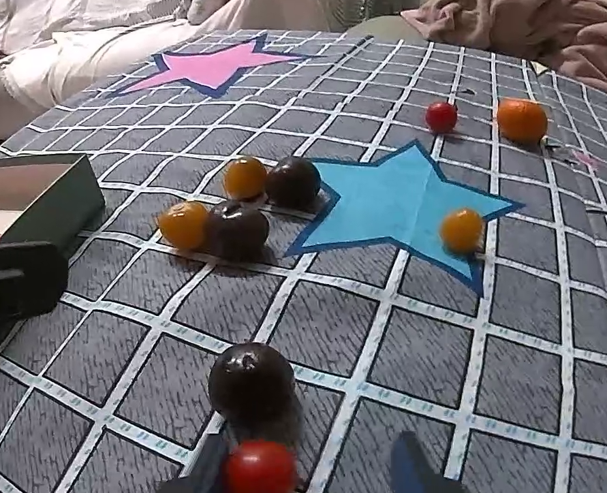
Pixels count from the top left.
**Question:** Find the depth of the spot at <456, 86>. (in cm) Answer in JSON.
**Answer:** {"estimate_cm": 36.4}

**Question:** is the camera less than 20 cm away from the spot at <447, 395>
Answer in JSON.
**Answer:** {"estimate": true}

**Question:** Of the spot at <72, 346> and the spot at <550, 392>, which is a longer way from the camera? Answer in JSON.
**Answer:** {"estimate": "spot at <72, 346>"}

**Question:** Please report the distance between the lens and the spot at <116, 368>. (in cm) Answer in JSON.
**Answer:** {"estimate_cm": 14.2}

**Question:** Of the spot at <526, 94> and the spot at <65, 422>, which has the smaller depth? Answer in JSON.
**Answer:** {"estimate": "spot at <65, 422>"}

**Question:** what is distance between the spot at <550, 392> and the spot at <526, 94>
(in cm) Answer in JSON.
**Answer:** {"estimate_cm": 34.9}

